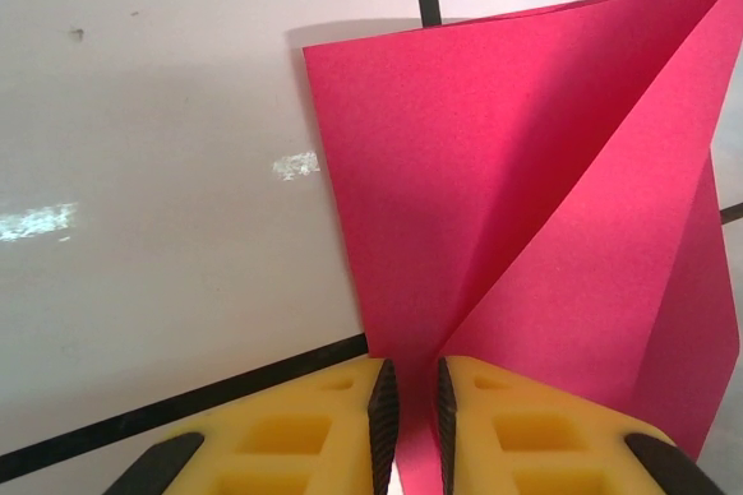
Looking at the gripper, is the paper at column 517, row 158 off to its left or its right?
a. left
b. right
b. right
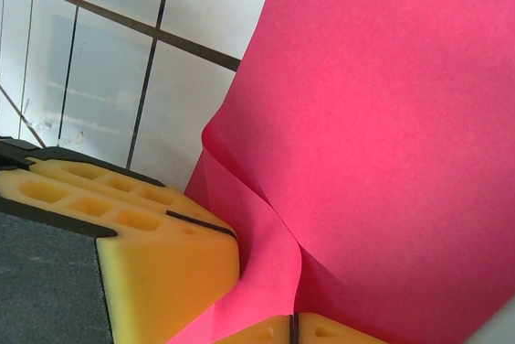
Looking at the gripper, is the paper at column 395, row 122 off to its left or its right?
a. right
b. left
a. right
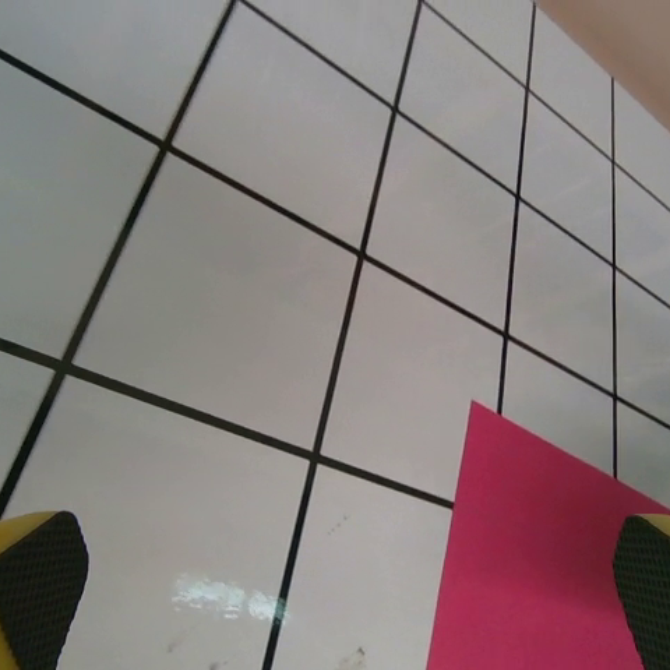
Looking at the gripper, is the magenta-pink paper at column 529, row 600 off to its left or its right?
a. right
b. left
a. right
